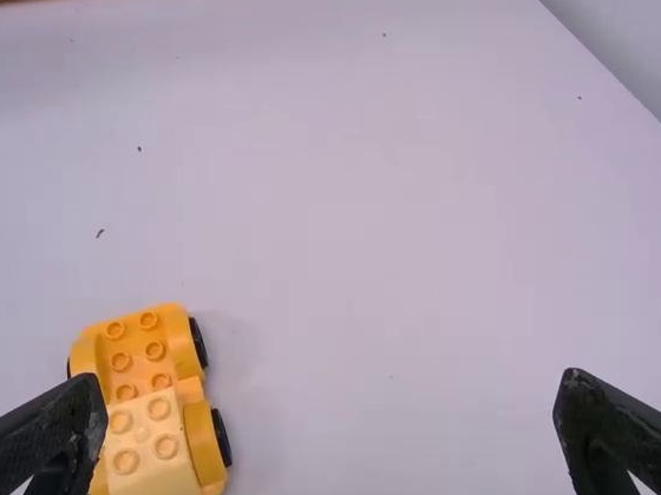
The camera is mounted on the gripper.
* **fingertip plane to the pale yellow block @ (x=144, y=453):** 6 centimeters
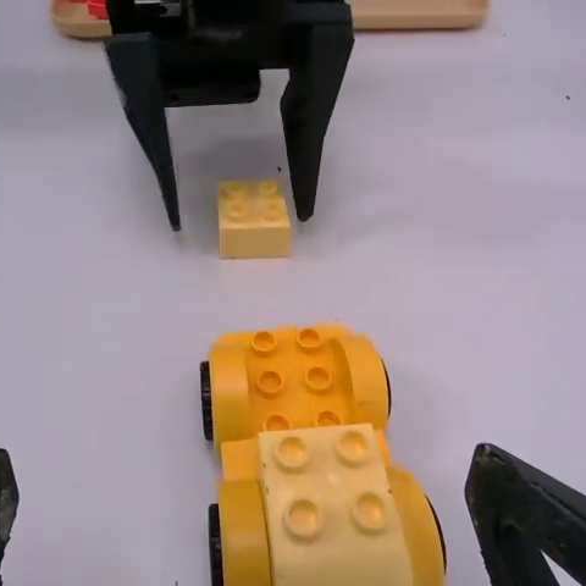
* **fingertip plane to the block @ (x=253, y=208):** 15 centimeters
